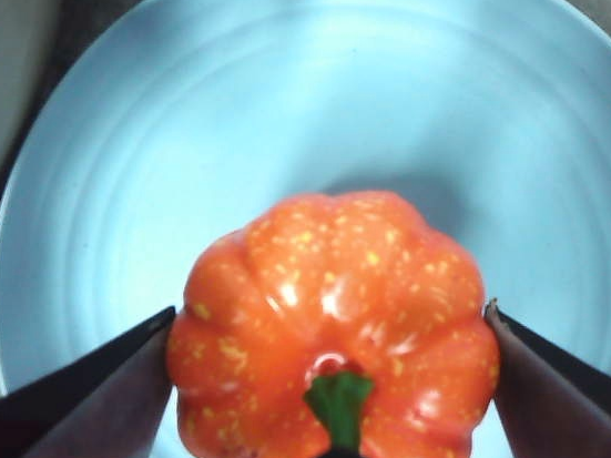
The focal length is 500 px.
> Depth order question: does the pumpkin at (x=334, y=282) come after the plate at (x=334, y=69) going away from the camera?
no
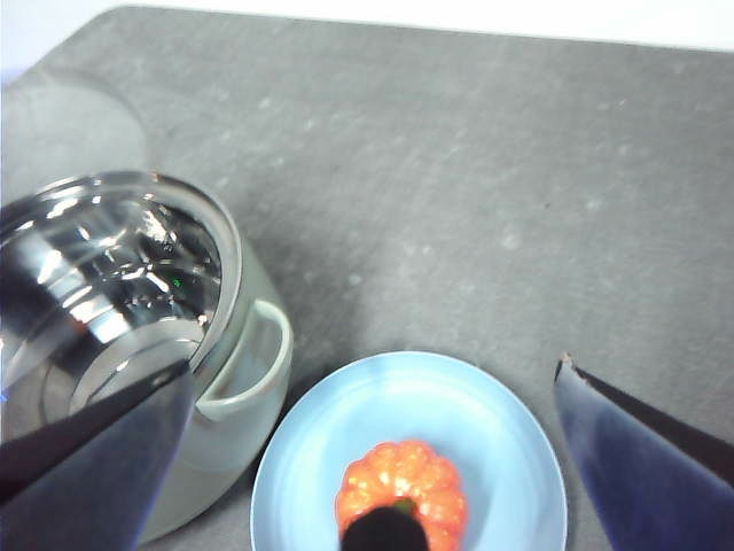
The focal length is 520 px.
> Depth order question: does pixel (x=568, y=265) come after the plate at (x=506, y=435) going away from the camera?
yes
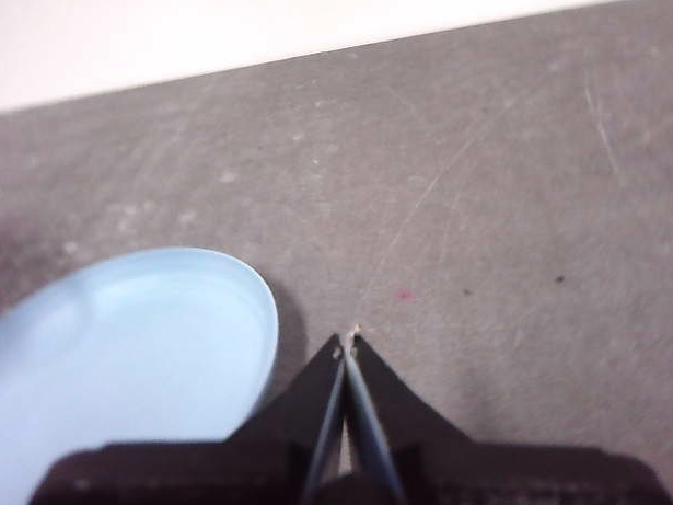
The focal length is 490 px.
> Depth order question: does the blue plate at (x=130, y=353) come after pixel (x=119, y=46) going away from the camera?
no
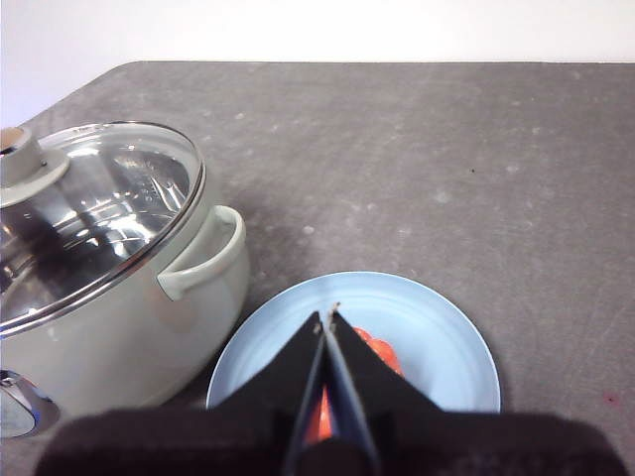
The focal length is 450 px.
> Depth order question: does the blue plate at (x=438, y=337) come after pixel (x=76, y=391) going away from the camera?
yes
